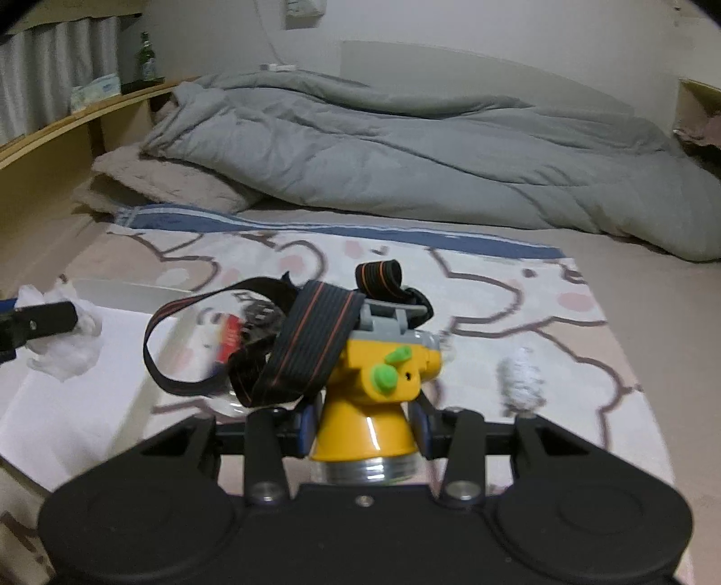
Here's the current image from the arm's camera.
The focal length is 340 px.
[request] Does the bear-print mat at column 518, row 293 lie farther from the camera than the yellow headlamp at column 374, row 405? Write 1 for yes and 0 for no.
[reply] 1
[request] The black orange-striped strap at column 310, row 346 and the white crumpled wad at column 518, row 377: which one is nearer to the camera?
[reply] The black orange-striped strap.
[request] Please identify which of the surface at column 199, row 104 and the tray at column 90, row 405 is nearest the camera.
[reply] The tray at column 90, row 405.
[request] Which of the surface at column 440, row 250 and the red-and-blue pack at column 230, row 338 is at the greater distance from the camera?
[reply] The surface at column 440, row 250.
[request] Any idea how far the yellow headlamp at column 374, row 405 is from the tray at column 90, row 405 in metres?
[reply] 0.404 m.
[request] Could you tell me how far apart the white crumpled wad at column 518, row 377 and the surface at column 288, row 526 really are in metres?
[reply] 0.346 m.
